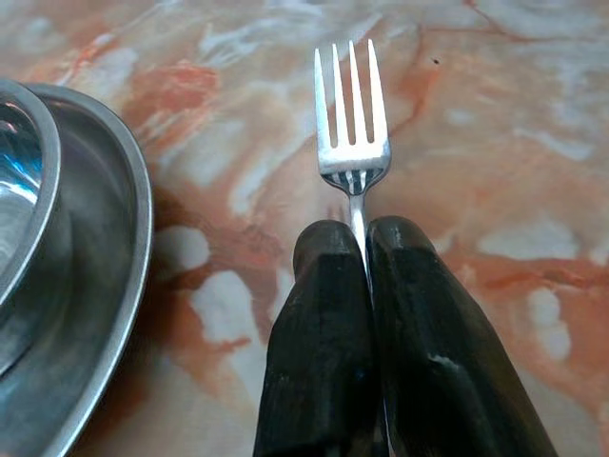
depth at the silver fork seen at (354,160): 5 inches
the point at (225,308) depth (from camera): 6 inches
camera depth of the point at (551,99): 7 inches
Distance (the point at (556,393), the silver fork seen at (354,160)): 4 inches
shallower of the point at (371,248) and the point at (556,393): the point at (371,248)
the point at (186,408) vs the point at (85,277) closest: the point at (186,408)
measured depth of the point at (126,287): 5 inches
